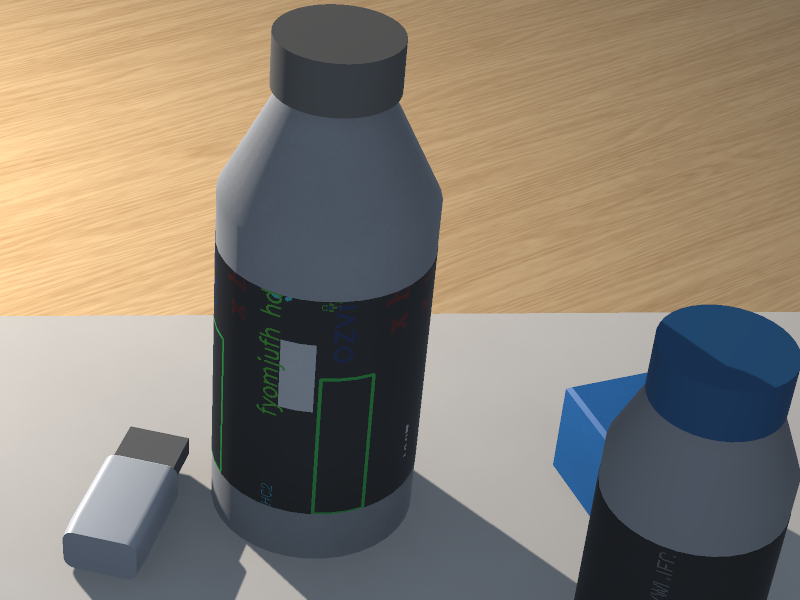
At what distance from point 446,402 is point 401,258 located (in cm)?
10.8

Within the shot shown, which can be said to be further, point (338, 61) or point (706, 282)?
point (706, 282)

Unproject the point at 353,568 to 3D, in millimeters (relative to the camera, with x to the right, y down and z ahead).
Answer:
(-12, 67, 410)

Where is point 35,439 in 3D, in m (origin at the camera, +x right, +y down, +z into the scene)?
(-0.098, 0.038, 0.441)

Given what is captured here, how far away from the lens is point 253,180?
14.35 inches

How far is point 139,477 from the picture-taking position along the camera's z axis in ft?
1.36

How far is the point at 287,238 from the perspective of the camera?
36.0 cm

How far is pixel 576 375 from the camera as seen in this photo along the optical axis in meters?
0.48

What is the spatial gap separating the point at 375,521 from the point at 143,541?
0.06 meters

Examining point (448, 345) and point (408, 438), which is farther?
point (448, 345)

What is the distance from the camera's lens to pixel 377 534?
41.6 centimetres

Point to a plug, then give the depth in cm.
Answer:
(126,505), 40.5 cm

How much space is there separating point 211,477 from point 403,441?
2.15 inches

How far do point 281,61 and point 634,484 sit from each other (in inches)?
4.61

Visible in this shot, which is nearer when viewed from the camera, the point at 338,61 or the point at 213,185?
the point at 338,61

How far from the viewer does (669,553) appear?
1.121 feet

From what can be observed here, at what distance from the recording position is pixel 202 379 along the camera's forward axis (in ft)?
1.54

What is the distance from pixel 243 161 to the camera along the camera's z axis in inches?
14.52
